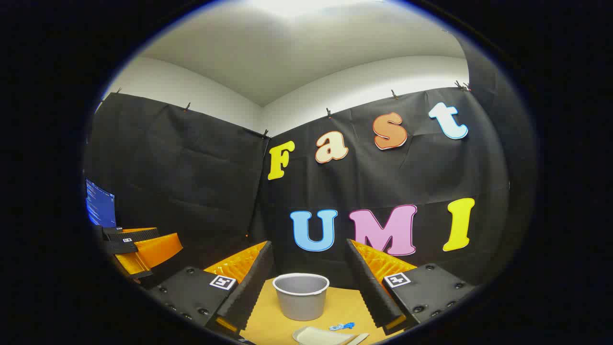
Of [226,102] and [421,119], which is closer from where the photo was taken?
[421,119]

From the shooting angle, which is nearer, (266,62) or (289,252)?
(289,252)

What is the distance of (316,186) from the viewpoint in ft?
3.217

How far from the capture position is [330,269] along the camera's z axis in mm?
763

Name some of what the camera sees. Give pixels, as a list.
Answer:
- pale dustpan (318, 335)

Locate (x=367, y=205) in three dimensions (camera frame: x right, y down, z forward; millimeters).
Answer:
(322, 182, 774)

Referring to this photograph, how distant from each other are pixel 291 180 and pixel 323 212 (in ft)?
1.138

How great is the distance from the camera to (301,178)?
104.1 centimetres

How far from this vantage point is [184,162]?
867 millimetres

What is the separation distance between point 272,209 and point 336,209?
49.9 cm

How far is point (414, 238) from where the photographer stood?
1.889 ft

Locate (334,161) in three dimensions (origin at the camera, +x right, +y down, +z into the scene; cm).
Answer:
(17.0, -10.3, 95.4)

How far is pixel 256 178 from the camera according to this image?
4.016 feet

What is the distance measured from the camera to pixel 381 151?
0.816 m

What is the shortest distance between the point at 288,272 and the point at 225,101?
8.265 feet

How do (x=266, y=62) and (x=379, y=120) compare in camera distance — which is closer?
(x=379, y=120)

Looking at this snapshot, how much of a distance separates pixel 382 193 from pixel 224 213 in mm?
1055

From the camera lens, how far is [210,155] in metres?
1.019
